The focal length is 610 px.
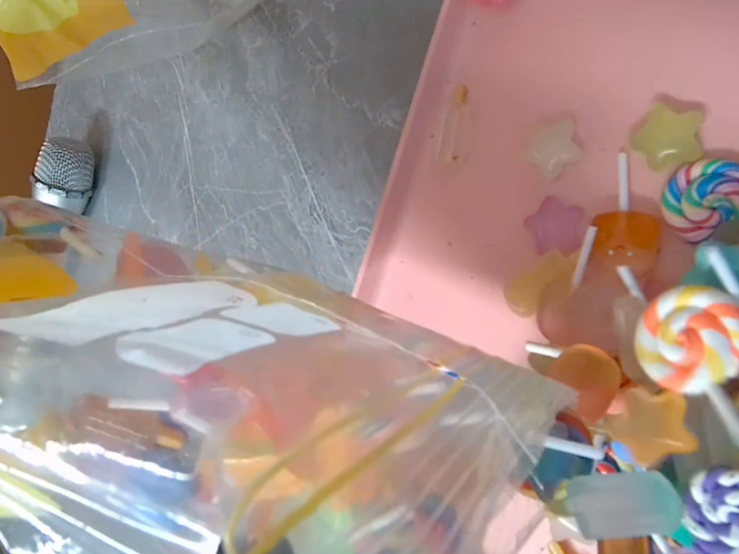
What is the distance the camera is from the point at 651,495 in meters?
0.20

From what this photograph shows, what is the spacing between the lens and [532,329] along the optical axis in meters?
0.26

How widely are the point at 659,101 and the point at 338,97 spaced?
0.15 metres

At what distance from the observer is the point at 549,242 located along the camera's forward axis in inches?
9.93

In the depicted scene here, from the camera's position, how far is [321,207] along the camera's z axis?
32.4cm

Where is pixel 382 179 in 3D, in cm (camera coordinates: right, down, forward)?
(0.4, -4.5, 30.3)

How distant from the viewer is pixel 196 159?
0.39 meters

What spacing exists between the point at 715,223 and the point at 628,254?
2.7 centimetres

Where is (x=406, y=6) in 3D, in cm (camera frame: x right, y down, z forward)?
(1.6, -12.2, 29.5)

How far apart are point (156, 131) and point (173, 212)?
0.06 m

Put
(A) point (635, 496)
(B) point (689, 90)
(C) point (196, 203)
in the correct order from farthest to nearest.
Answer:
(C) point (196, 203), (B) point (689, 90), (A) point (635, 496)

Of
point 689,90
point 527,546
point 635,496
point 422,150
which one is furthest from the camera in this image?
point 422,150

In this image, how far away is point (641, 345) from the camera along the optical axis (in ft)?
0.67

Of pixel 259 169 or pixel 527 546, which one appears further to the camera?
pixel 259 169

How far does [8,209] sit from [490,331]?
190 millimetres

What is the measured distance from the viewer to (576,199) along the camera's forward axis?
0.808 feet

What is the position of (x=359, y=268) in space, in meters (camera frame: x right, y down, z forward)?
(-0.008, -0.005, 0.310)

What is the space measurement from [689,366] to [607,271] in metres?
0.05

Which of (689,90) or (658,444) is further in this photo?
(689,90)

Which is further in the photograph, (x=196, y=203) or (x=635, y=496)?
(x=196, y=203)

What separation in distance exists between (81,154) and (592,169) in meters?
0.36

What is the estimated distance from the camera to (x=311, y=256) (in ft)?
1.08

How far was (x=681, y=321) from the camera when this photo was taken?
196 millimetres
